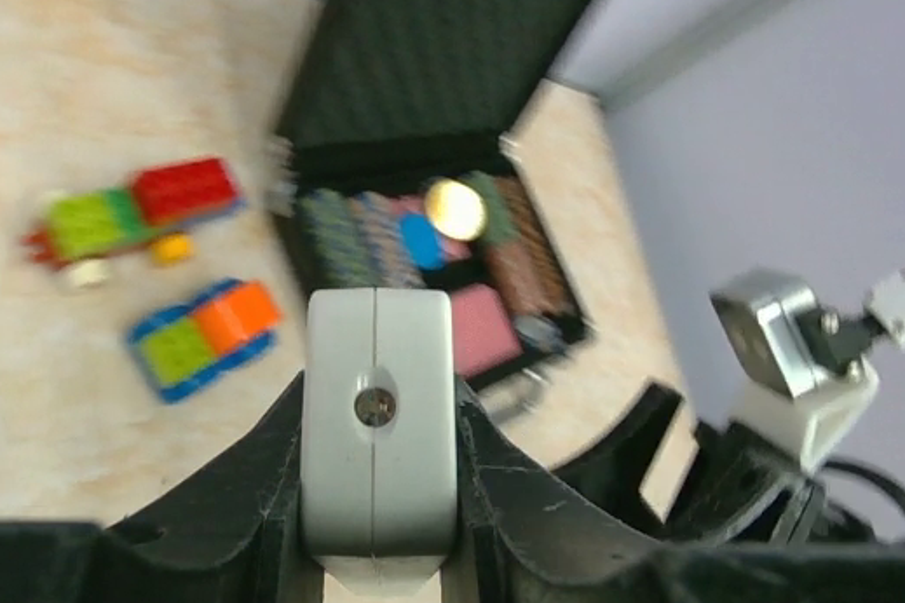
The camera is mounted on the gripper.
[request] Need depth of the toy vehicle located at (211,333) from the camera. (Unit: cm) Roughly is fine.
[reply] 47 centimetres
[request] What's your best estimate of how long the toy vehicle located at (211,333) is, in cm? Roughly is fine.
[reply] 9 centimetres
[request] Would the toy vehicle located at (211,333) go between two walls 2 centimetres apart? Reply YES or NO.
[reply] NO
